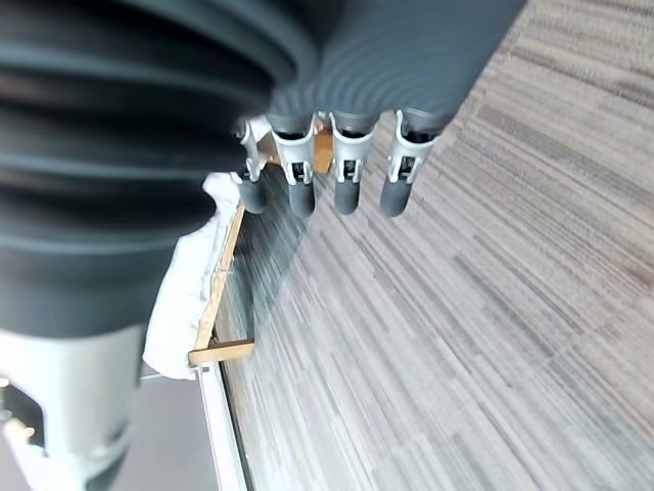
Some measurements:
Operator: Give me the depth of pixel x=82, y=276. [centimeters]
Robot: approx. 7.4 centimeters
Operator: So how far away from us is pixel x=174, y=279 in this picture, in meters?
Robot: approx. 1.185 meters
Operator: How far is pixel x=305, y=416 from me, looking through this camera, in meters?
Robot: approx. 1.238 meters
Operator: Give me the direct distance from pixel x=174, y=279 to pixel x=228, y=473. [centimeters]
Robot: approx. 110.9 centimeters
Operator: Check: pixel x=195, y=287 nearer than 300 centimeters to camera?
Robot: yes
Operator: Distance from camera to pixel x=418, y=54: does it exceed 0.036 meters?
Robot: yes
